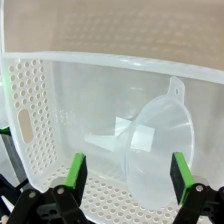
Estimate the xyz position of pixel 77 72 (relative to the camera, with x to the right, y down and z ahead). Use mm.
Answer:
(-44, -51, 232)

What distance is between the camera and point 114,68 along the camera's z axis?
20.4cm

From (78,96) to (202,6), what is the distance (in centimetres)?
18.5

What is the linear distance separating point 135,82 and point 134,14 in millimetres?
74

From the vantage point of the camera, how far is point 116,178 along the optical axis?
10.79 inches

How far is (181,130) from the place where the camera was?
0.628 feet

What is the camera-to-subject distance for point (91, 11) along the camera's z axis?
0.622 ft

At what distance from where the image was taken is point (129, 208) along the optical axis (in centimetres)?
23.2

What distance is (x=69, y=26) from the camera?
21.1 cm

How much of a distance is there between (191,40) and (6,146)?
279.3 centimetres

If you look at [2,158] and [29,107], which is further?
[2,158]

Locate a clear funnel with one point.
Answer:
[161,136]

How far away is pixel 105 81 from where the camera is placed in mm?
217

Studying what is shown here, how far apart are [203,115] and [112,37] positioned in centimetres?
12.8

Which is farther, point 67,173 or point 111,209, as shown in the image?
point 67,173

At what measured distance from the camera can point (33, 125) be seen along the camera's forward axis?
25.2 cm

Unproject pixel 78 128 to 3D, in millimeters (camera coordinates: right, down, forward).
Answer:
(-49, 24, 269)

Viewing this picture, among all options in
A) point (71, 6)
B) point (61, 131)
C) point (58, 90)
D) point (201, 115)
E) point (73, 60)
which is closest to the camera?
point (73, 60)
